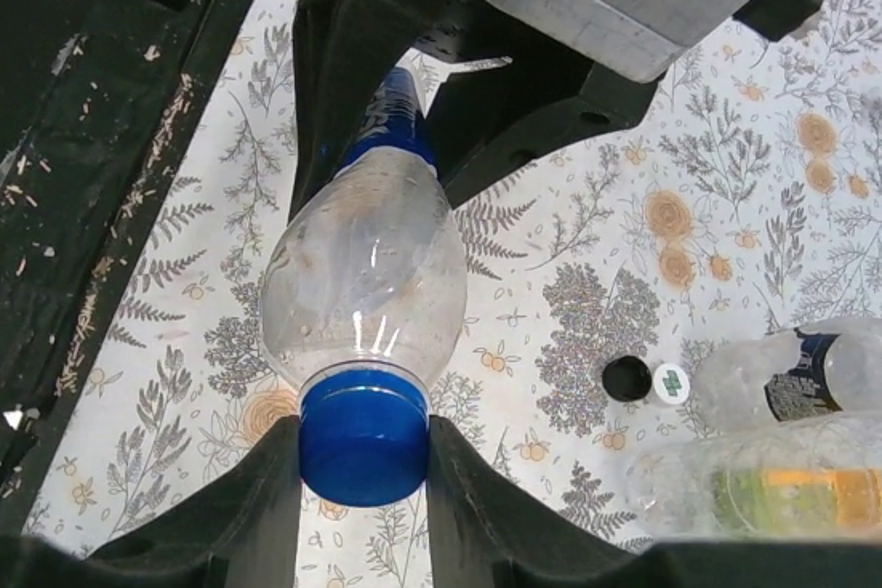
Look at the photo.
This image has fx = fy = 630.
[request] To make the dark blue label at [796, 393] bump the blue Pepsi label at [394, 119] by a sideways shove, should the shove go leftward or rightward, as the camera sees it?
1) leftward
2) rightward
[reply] 1) leftward
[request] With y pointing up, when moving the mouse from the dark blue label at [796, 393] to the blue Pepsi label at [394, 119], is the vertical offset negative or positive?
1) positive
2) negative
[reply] 1) positive
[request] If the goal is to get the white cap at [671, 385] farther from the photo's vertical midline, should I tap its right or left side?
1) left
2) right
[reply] 1) left
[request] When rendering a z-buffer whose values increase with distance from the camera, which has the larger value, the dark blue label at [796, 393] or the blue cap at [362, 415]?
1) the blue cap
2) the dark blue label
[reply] 2) the dark blue label
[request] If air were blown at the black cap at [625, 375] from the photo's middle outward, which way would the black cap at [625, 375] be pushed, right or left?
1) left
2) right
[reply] 2) right
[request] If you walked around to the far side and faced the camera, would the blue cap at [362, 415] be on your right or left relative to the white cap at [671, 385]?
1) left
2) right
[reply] 2) right
